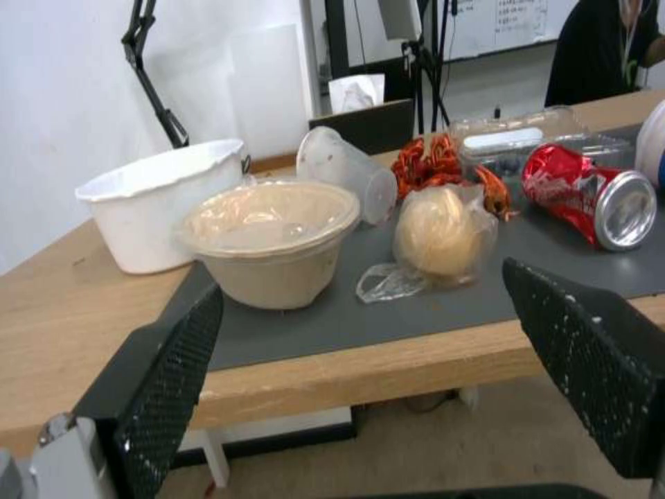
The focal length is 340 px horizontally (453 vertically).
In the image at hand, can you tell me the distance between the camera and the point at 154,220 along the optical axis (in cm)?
40.3

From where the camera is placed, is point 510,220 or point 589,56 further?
point 589,56

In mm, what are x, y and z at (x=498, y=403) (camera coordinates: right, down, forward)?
(630, 424, 1262)

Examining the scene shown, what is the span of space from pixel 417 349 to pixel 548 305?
0.527ft

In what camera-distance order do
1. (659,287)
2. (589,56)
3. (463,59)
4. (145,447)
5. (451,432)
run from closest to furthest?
(145,447), (659,287), (451,432), (589,56), (463,59)

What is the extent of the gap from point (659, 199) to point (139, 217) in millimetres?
585

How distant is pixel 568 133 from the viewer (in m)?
0.546

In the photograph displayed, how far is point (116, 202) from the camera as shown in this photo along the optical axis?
0.388 metres

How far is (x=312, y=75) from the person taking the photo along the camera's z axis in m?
0.849

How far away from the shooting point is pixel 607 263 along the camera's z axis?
29.3cm

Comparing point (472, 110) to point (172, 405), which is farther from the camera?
point (472, 110)

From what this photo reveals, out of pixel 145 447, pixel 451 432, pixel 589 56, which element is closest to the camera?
pixel 145 447

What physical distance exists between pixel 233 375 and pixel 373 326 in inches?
4.53

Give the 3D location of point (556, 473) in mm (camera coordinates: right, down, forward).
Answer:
(699, 513, 1034)

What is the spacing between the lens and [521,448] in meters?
1.113

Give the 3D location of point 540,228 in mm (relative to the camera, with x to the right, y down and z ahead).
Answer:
(227, -20, 363)

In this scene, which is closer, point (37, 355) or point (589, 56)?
point (37, 355)

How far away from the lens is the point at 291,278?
286 mm

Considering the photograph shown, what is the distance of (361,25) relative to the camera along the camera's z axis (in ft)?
7.929

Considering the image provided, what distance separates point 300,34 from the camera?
76.1 centimetres

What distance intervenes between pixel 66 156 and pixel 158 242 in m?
0.621

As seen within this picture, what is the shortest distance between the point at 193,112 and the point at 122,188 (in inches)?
13.35

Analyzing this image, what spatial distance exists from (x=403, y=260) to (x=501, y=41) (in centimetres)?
259.3
